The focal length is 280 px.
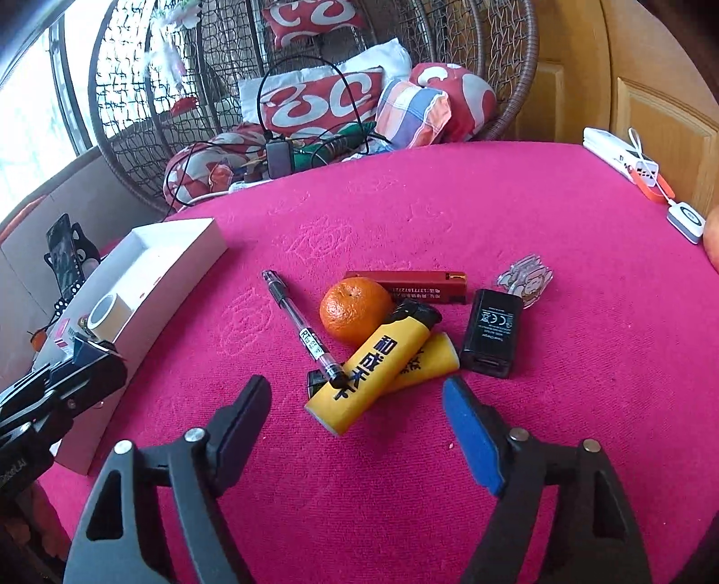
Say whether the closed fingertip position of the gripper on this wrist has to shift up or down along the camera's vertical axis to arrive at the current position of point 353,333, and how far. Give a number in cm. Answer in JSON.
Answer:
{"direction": "up", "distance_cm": 2.1}

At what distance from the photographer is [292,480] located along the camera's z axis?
0.383ft

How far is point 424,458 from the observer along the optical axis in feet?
0.369

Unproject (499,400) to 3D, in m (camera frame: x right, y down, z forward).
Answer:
(0.072, 0.049, 0.121)

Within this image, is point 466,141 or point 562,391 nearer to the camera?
point 562,391

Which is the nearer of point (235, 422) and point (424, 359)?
point (235, 422)

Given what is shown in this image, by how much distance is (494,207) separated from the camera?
22.8 cm

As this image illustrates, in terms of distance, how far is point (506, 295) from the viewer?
0.137 metres

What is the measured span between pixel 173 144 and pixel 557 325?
2.886 feet

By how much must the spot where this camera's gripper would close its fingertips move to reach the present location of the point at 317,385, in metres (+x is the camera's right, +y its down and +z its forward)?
(-0.021, 0.005, 0.007)

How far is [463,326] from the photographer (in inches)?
6.12

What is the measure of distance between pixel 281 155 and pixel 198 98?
584mm

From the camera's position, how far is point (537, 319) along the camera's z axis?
14.4 centimetres

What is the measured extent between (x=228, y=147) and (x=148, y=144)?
0.842 ft

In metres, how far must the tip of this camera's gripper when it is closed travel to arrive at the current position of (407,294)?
0.065

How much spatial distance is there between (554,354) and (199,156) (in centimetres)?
62.7

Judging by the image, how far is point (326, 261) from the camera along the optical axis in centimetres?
22.6

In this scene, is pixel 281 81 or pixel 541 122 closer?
pixel 541 122

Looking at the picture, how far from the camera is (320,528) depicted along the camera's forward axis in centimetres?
9.8

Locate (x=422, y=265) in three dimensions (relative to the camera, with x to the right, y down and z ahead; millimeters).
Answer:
(48, -28, 198)

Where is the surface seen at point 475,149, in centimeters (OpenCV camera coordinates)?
(16.9, -21.9, 32.5)

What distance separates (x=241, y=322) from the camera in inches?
7.86

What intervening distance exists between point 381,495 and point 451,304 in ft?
0.387

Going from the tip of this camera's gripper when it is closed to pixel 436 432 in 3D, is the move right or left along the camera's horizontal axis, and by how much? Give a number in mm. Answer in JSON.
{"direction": "right", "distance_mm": 37}

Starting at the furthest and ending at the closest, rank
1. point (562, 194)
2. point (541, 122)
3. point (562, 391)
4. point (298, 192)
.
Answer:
point (541, 122)
point (298, 192)
point (562, 194)
point (562, 391)

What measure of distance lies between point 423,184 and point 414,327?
8.37 inches

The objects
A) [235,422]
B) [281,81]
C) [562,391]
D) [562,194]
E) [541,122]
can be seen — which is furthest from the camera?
[281,81]
